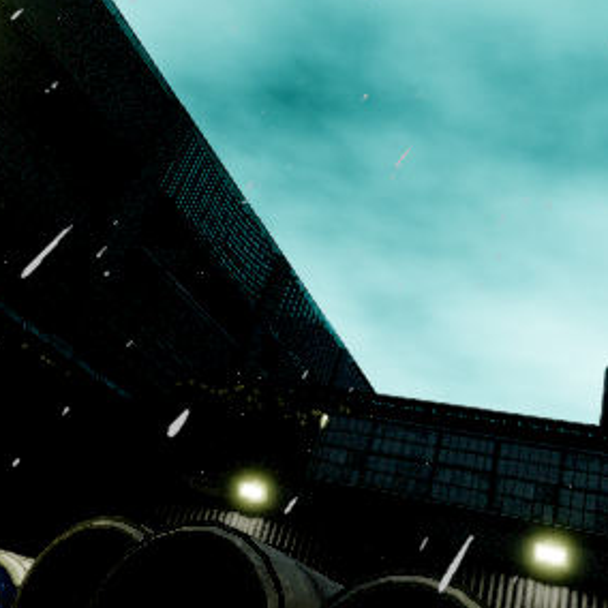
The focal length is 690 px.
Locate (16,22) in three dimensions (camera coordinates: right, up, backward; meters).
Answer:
(-6.08, 6.08, -15.26)

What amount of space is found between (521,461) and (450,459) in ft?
4.57

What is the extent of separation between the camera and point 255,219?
2444 centimetres

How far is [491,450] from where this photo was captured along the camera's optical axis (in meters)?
13.5

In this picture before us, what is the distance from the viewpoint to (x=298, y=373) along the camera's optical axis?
29246 millimetres

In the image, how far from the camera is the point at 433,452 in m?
13.9

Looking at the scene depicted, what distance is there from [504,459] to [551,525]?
153 cm

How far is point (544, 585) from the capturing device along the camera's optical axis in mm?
11818

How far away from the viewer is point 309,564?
13.6m

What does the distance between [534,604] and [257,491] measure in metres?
5.77

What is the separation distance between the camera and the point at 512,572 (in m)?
12.1

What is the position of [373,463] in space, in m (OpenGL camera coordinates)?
(1.53, -3.28, -14.23)

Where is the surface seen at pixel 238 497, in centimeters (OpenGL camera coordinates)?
(-124, -403, -1482)

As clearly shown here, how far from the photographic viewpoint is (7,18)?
15.1 m

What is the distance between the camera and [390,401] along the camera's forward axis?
14.5 m
